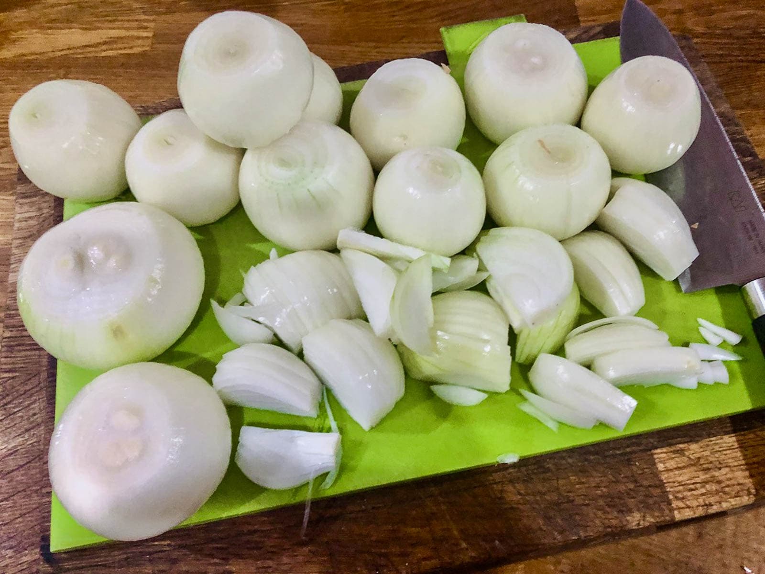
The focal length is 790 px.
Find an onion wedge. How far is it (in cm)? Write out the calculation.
Location: (285, 455)
Edge pixels: (234, 458), (336, 455)
Span in the image = √((336 - 234)² + (458 - 455)²) = 102 px
Physical span ≈ 5.0 cm
Depth = focal length · physical span / span in the image = 790 · 5.0 / 102 = 38.7 cm
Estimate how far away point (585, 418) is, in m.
0.389
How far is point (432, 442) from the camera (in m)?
0.395
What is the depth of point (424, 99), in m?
0.423
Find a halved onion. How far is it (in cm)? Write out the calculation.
Location: (110, 285)
Edge pixels: (21, 317), (199, 253)
Span in the image = √((199 - 21)² + (317 - 253)²) = 189 px
Physical span ≈ 9.3 cm
Depth = focal length · physical span / span in the image = 790 · 9.3 / 189 = 38.9 cm
